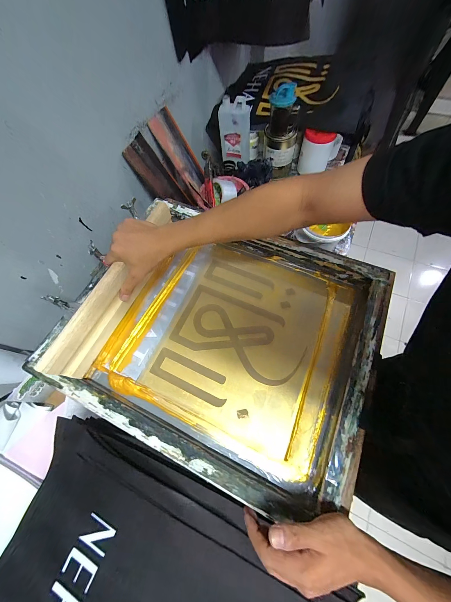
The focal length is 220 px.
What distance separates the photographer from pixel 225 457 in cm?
36.4

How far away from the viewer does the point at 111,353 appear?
44.2cm

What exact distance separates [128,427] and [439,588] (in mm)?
412

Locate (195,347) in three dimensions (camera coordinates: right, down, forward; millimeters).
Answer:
(-59, 91, 441)

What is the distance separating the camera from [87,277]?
60.5cm

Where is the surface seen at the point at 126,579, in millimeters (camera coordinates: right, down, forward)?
(-166, 464, 372)

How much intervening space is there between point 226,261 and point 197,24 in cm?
73.1

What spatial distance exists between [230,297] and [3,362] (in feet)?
1.524

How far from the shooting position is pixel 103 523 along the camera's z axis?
40.7cm

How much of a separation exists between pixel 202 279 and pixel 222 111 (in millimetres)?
572

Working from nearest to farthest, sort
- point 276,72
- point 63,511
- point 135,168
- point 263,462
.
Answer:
1. point 263,462
2. point 63,511
3. point 135,168
4. point 276,72

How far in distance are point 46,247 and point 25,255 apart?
0.042 metres

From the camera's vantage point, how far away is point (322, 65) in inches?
30.41

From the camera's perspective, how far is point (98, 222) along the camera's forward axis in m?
0.584

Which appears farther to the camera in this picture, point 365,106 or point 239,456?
point 365,106

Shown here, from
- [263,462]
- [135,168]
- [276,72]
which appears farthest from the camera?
[276,72]

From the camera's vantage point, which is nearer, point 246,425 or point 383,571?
point 383,571

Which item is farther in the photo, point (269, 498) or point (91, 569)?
point (91, 569)

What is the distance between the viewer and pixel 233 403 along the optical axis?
0.395 meters

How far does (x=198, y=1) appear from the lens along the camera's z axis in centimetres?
58.9

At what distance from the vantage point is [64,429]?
0.430 m

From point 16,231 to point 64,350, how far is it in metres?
0.294

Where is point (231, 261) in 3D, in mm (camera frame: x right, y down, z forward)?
(13, -91, 515)
